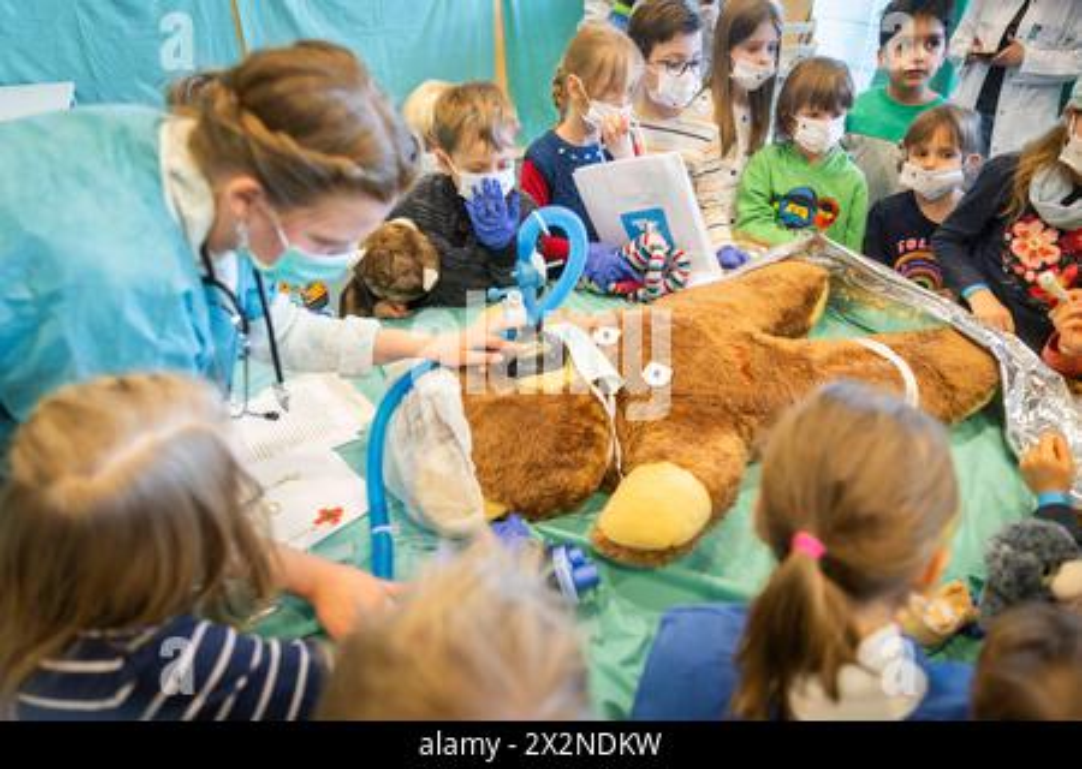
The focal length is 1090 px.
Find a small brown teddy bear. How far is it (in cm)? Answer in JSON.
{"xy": [393, 272], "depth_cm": 225.5}
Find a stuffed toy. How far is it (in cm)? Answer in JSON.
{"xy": [693, 404], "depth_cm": 179.4}
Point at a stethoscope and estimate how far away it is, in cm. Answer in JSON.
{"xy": [246, 340], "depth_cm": 172.1}
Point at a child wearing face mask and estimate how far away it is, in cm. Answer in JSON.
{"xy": [470, 195], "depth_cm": 227.6}
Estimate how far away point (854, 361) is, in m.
1.893
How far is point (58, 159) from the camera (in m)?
1.399
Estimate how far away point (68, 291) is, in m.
1.337
